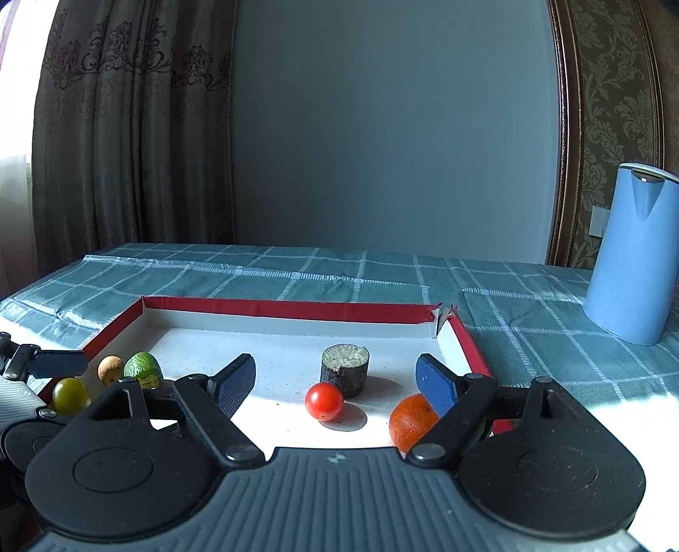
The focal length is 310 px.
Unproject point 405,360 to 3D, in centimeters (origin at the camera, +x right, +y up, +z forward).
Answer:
(6.1, -6.8, 26.9)

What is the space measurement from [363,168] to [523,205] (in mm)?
548

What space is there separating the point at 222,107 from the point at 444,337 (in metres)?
1.29

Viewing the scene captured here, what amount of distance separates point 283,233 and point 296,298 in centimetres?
90.8

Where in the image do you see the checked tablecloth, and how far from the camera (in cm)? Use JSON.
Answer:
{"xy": [297, 272], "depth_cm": 45.8}

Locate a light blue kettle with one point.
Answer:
(632, 255)

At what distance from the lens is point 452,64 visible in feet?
2.62

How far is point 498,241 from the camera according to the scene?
0.93 metres

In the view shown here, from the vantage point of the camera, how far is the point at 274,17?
0.95m

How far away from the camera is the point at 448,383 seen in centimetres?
9.9

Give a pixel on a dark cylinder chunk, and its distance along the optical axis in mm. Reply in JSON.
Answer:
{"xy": [345, 370], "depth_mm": 212}

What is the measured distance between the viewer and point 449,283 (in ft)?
1.48

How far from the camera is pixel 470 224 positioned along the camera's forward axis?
3.149 feet

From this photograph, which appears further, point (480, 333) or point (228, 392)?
point (480, 333)

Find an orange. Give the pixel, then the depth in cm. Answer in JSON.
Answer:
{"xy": [412, 421], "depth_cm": 16.9}

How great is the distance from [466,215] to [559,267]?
0.45 metres

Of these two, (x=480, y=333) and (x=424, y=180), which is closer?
(x=480, y=333)

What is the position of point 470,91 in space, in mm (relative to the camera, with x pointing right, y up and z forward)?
(427, 607, 808)

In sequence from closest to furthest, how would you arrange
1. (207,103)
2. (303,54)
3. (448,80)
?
(448,80) → (303,54) → (207,103)

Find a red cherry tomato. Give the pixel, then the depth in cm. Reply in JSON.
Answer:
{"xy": [324, 401], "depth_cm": 19.7}

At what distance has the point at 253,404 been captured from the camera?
0.21 m

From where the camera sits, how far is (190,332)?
0.30 meters
